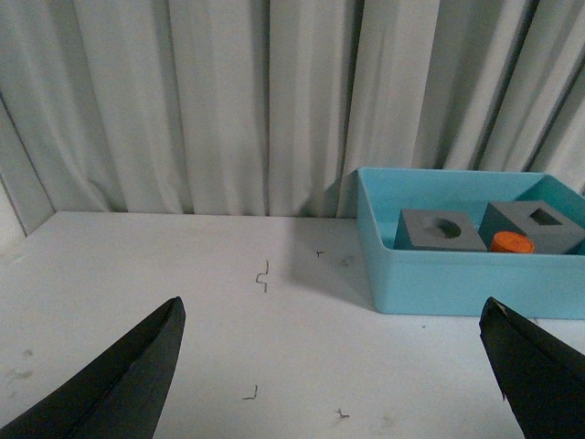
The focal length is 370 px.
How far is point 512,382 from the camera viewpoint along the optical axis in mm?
87

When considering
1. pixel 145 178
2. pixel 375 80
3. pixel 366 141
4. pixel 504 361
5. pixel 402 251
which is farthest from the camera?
pixel 145 178

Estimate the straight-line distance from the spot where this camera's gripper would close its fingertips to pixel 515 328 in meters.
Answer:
0.05

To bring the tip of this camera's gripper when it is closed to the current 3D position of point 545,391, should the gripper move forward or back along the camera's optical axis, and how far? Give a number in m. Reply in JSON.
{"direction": "back", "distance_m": 0.024}

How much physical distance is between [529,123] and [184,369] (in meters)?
0.59

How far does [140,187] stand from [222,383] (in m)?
0.39

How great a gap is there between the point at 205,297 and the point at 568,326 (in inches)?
18.32

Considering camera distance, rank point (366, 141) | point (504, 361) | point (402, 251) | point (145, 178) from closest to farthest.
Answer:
point (504, 361) → point (402, 251) → point (366, 141) → point (145, 178)

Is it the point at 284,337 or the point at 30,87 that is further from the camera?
the point at 30,87

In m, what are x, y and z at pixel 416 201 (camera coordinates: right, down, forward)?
(0.211, -0.039, 0.618)

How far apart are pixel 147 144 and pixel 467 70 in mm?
499

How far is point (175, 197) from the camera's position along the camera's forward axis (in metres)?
0.65

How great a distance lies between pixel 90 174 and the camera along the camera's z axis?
2.079 feet

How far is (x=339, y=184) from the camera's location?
618 millimetres

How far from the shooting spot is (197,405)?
0.36 m

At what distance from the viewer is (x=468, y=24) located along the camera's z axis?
49.8 cm

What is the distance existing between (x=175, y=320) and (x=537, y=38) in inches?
23.93

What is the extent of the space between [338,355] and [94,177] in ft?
1.69

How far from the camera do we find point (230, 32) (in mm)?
490

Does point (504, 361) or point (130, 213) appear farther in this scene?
point (130, 213)

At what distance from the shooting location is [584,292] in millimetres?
430

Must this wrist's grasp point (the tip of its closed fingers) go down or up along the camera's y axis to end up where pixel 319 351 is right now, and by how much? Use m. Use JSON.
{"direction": "down", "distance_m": 0.123}

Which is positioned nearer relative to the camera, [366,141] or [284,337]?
[284,337]

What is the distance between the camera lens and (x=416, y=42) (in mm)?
487

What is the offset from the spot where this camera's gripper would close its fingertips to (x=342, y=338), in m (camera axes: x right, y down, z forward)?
(0.050, 0.113, 0.328)

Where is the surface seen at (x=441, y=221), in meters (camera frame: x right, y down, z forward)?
(0.203, -0.004, 0.493)

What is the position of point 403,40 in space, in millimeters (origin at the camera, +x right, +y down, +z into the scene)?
(149, -246, 484)
